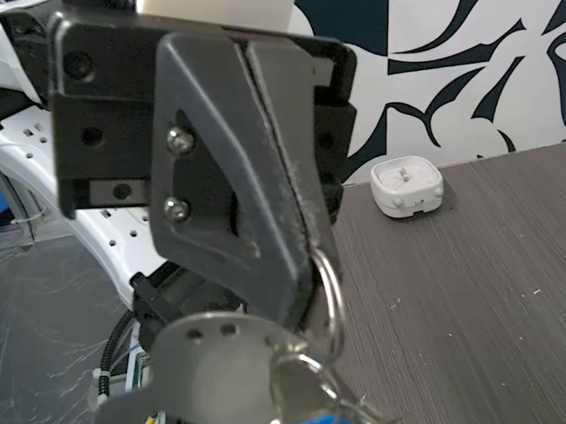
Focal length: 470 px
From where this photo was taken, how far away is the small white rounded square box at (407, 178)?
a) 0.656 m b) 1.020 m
a
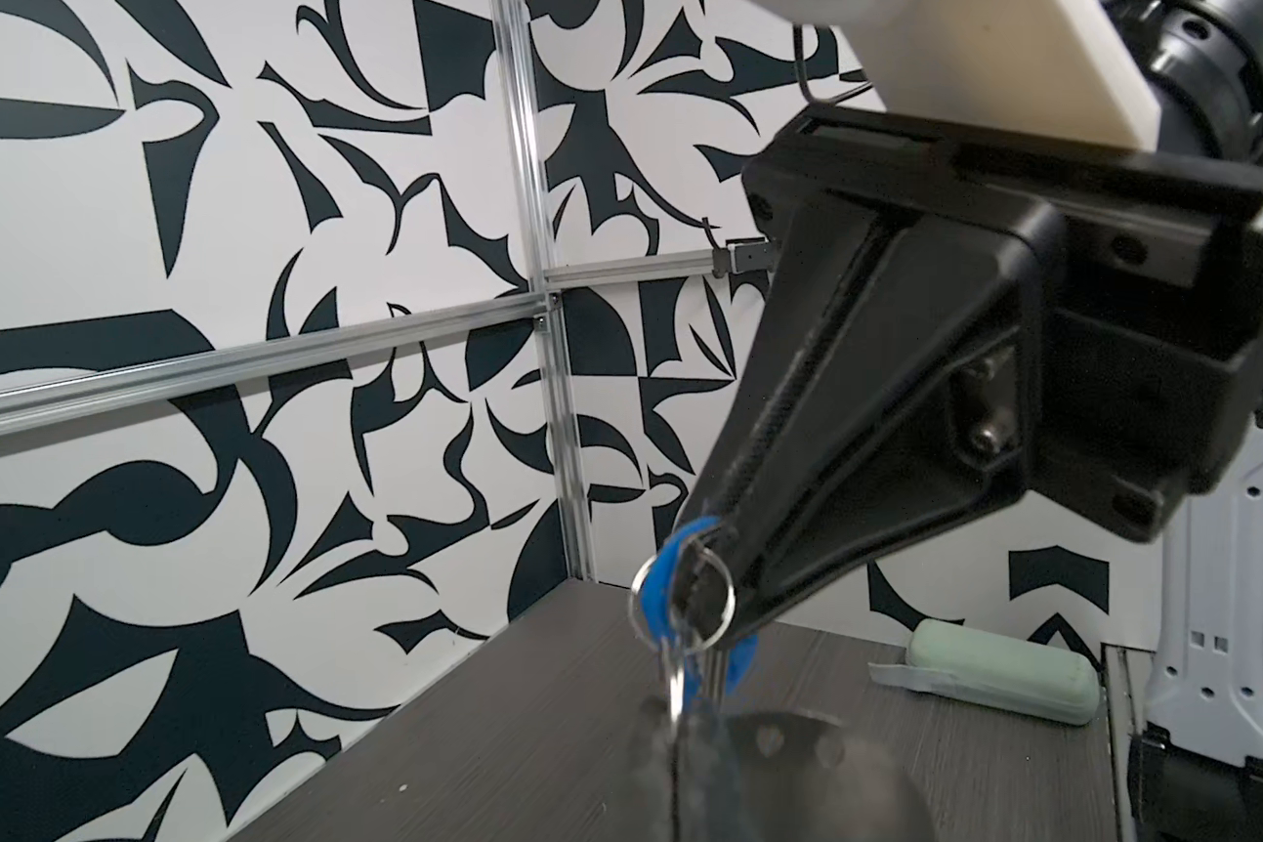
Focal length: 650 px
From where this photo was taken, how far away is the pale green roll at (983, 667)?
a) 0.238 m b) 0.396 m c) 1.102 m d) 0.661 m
d
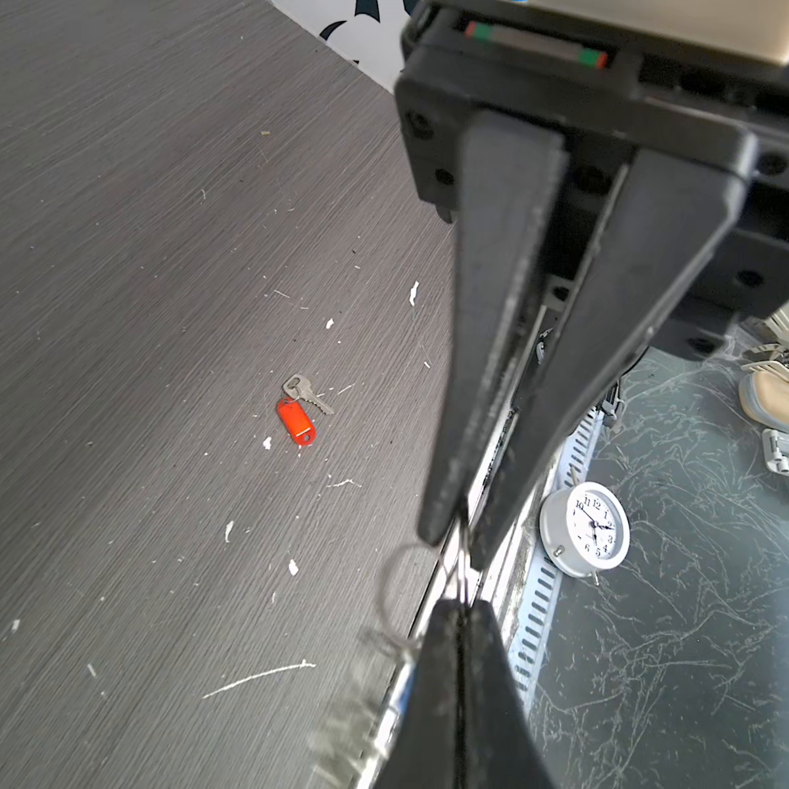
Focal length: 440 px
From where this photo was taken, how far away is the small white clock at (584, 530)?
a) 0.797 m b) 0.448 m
b
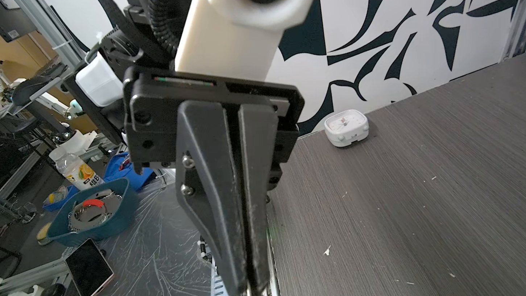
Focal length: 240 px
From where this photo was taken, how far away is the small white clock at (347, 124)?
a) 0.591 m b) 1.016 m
a
